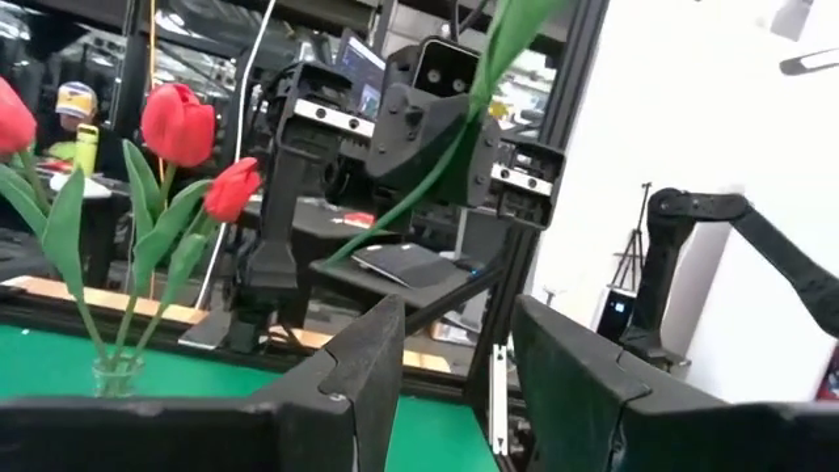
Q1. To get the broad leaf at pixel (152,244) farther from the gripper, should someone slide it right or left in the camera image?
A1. left

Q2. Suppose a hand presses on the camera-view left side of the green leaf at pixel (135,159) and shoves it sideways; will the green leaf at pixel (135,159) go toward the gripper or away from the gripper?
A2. toward the gripper

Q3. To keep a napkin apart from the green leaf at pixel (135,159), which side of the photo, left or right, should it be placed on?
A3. right

